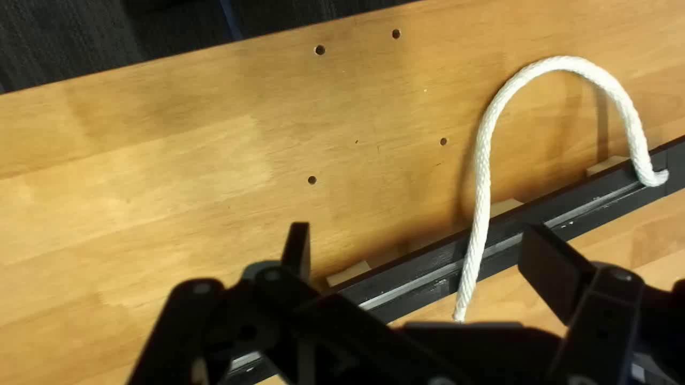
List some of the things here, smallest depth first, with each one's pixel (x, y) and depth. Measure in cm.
- black metal rail: [390, 291], 43.9 cm
- white rope: [638, 146], 46.4 cm
- small wooden block: [363, 266], 47.4 cm
- small wooden block: [497, 208], 49.4 cm
- small wooden block: [613, 160], 52.1 cm

